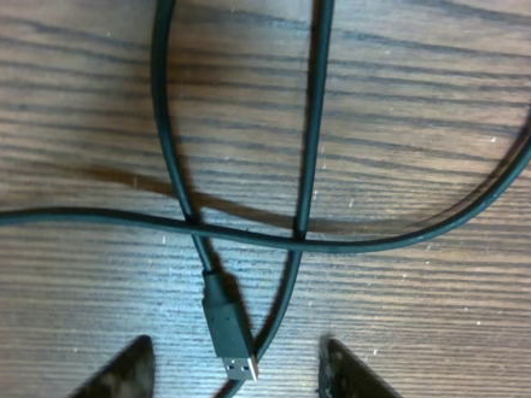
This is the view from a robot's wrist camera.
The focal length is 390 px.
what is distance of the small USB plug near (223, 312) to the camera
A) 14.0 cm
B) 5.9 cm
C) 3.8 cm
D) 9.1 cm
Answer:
A
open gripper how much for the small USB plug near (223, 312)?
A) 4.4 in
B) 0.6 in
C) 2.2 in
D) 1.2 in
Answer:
B
